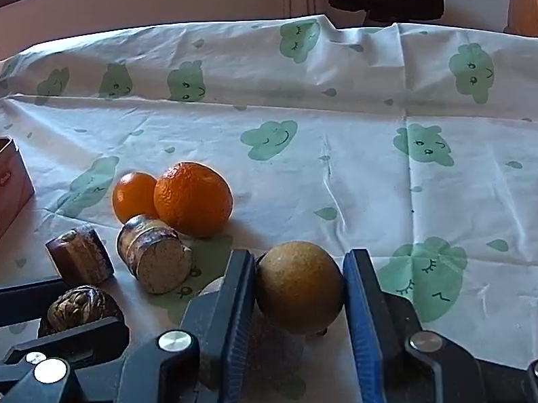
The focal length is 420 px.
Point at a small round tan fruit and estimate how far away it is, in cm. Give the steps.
Position in the image: (299, 281)
Endpoints: (296, 333), (303, 241)
Span in the image = √((303 - 296)² + (333 - 241)²) = 92 px
True span ≈ 2.6 cm
Distance from the camera = focal length · true span / span in the image = 420 · 2.6 / 92 = 11.9 cm
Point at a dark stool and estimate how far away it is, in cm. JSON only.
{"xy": [386, 0], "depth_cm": 187.4}
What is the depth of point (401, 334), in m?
0.082
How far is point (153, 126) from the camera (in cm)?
37.1
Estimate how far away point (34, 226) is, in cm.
24.6
